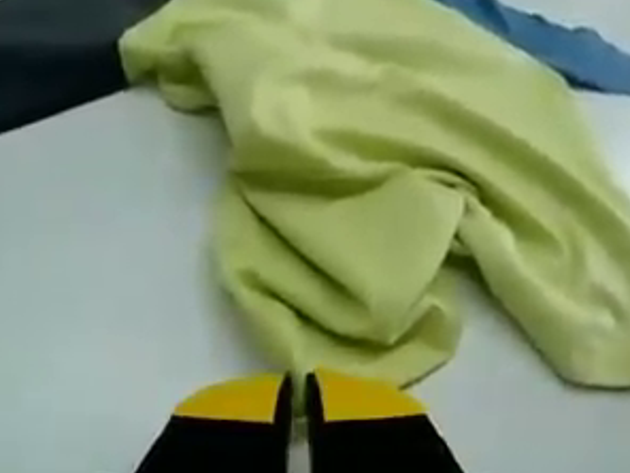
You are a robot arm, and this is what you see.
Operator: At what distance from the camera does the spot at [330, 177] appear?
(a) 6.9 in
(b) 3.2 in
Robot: a
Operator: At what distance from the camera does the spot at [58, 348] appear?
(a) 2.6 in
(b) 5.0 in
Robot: b
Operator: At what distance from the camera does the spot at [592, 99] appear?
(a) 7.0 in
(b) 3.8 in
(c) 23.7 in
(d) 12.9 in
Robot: d
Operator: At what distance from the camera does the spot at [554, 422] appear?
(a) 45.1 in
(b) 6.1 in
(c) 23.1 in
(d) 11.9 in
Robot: b
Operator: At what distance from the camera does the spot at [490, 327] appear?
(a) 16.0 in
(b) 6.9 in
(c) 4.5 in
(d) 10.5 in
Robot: b
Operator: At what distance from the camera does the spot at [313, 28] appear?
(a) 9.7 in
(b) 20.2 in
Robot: a
